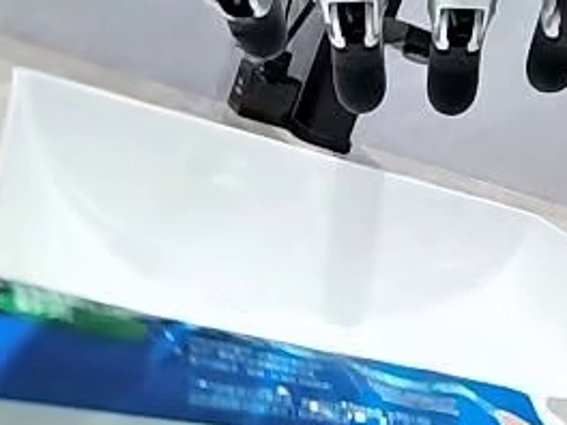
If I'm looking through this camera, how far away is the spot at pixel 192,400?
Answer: 15.7 cm.
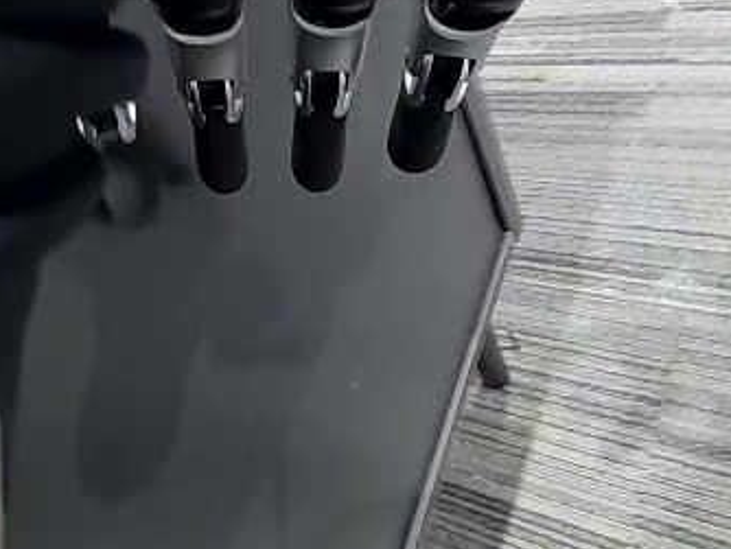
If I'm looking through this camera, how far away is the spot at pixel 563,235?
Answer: 75.6 cm.
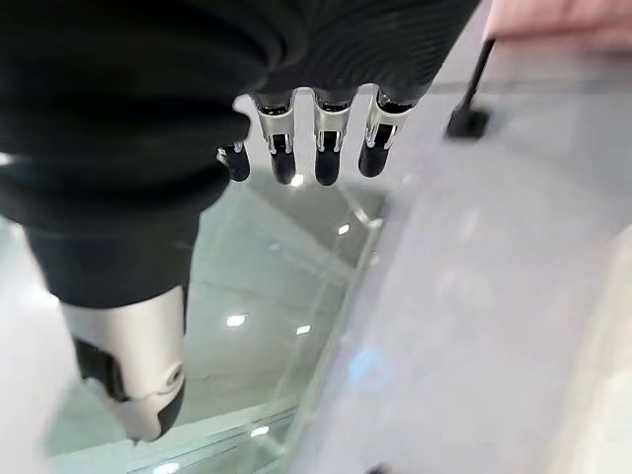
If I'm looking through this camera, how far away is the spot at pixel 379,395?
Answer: 51.3 cm.
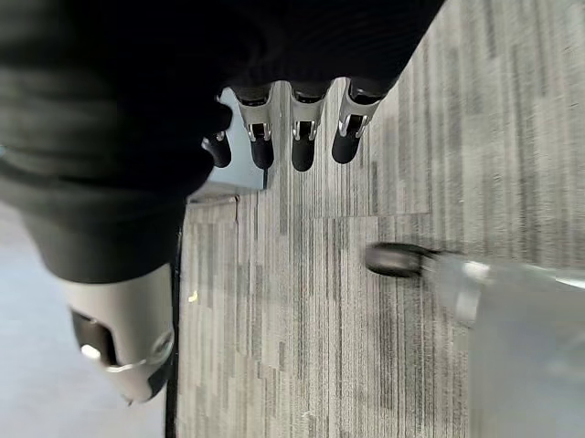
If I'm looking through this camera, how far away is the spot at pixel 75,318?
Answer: 7.1 cm.
